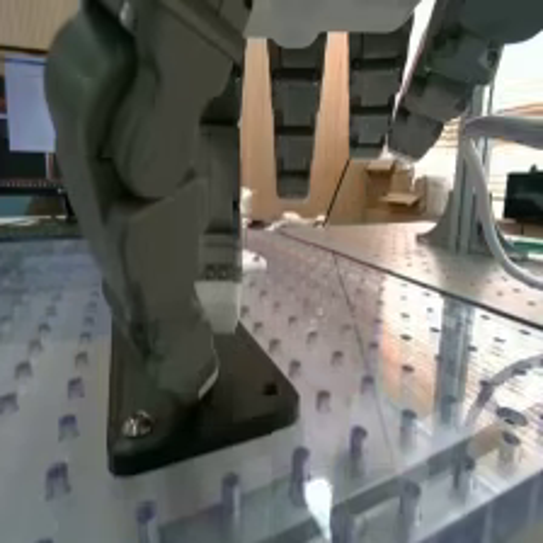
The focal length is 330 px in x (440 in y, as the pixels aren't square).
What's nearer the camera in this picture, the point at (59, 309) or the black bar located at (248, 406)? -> the black bar located at (248, 406)
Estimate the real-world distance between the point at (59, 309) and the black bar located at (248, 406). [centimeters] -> 17.7 centimeters
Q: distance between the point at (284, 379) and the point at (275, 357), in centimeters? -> 3.5 centimeters
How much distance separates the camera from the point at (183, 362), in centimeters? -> 11.0 centimeters
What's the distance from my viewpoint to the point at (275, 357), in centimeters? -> 17.3 centimeters
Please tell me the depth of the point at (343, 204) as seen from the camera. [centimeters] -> 331.9 centimeters
